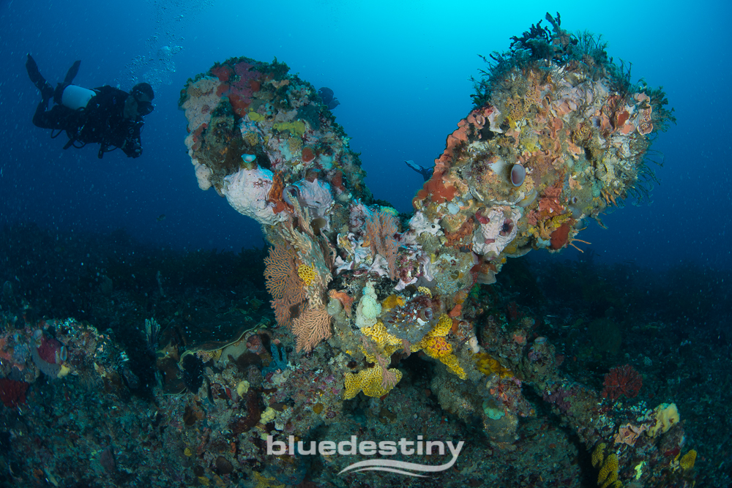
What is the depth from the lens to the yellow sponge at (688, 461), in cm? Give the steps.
Edge pixels: (690, 450), (685, 470)
Actual size across the line of sight ~ 33.1 cm
Size in the image = sqrt((690 - 685)**2 + (470 - 450)**2) = 21 px
Focal length ~ 310 px
Depth = focal length * actual size / size in the image = 310 * 33.1 / 21 = 488.6 cm
